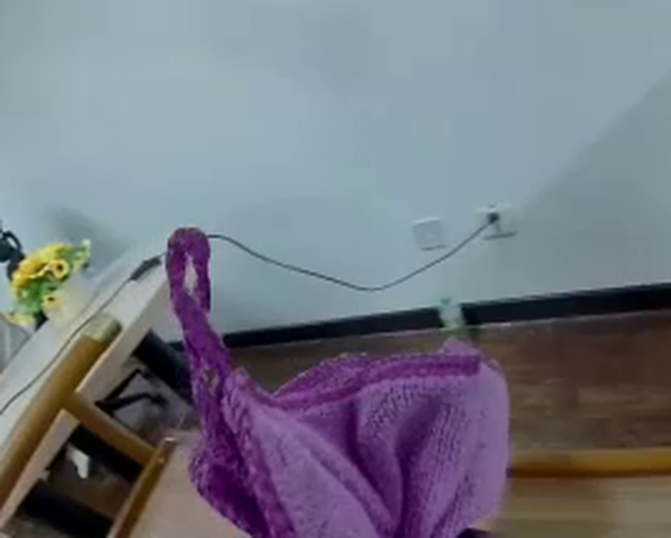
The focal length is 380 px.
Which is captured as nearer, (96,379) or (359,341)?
(96,379)

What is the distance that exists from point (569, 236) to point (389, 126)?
51.0 cm

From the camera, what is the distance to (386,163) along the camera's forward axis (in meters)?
0.934

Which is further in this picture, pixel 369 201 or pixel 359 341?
pixel 359 341

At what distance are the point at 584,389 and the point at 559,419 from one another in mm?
108

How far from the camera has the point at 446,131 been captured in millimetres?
812

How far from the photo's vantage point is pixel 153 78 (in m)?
1.041

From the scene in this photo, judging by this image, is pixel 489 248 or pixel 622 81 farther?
pixel 489 248

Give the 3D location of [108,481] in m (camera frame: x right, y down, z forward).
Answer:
(-1.062, 0.894, 1.433)

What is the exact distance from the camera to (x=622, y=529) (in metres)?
0.105

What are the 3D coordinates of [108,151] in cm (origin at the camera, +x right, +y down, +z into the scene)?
(-83.1, -44.5, 132.3)

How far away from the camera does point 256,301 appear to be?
1.575 m

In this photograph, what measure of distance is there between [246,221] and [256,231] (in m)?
0.046

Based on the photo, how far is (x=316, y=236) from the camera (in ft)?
3.905

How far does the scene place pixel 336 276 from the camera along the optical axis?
1.269 m

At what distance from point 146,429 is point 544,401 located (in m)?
1.870

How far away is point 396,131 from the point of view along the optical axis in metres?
0.867
